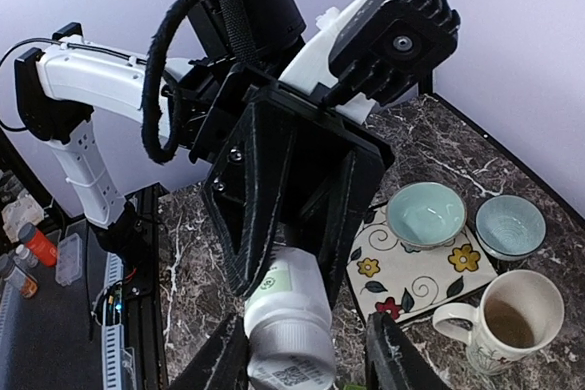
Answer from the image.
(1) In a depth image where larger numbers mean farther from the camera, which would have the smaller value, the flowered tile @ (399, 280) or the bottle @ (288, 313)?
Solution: the bottle
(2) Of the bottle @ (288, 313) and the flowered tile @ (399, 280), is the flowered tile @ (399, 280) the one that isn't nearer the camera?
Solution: yes
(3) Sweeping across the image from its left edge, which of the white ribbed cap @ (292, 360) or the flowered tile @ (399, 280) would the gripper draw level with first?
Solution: the white ribbed cap
